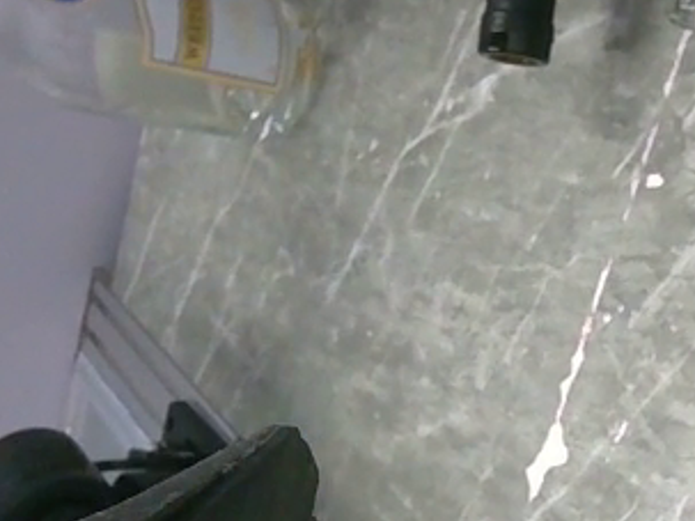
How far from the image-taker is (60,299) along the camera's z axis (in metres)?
0.89

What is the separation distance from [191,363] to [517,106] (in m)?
0.36

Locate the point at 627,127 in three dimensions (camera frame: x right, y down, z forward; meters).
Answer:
(0.115, -0.056, 0.402)

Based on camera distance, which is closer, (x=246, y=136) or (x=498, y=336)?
(x=498, y=336)

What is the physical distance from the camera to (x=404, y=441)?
1.693ft

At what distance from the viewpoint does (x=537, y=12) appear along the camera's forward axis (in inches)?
15.23

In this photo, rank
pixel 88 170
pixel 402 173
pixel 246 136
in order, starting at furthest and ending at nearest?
pixel 88 170, pixel 246 136, pixel 402 173

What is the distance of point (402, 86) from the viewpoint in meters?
0.54

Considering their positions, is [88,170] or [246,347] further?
[88,170]

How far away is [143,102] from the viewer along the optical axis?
23.55 inches

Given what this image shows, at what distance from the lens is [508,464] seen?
0.45 metres

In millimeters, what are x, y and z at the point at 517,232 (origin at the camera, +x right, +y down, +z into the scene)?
(78, -13, 456)

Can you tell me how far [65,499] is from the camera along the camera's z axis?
0.57 metres

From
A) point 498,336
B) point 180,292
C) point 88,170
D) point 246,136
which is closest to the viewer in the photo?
point 498,336

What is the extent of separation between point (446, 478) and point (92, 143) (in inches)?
18.55

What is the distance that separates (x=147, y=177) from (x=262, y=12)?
9.95 inches

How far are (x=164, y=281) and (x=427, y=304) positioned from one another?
319mm

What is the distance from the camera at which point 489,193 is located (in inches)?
18.71

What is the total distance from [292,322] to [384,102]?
14.8 centimetres

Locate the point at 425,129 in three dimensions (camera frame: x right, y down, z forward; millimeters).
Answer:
(41, -67, 523)

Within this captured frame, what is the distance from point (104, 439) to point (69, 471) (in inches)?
10.67

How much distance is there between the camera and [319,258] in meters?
0.60

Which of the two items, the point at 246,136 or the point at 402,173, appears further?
the point at 246,136
